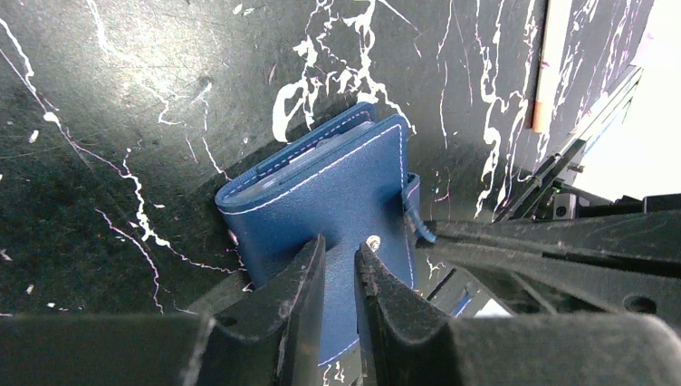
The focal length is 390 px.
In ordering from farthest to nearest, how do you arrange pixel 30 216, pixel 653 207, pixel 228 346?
pixel 653 207, pixel 30 216, pixel 228 346

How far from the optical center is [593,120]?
0.479 m

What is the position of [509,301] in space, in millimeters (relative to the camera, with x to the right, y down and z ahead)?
(79, 51, 182)

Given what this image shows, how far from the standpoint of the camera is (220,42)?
0.358 feet

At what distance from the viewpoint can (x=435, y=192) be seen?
242mm

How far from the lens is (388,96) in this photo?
17.2 centimetres

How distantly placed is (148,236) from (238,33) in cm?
6.5

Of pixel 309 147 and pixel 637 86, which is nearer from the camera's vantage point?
pixel 309 147

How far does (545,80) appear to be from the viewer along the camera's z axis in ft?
0.948

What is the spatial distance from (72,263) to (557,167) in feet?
1.467

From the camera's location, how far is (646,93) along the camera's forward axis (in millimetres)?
574

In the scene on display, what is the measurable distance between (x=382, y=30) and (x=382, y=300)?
110 millimetres

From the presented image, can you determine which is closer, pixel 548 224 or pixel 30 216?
pixel 30 216

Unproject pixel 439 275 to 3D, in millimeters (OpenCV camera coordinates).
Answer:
(77, 64, 304)

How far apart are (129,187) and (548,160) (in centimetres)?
40.9

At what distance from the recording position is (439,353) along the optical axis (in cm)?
4.0

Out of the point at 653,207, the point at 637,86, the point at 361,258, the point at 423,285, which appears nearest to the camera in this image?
the point at 361,258

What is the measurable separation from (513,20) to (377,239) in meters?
0.159

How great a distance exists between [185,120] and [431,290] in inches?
9.65

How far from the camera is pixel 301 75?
0.133 m

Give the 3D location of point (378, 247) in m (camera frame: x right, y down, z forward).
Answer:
(0.017, 0.024, 0.173)

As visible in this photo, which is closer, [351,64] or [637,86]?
[351,64]

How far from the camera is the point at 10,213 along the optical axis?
8.9 cm
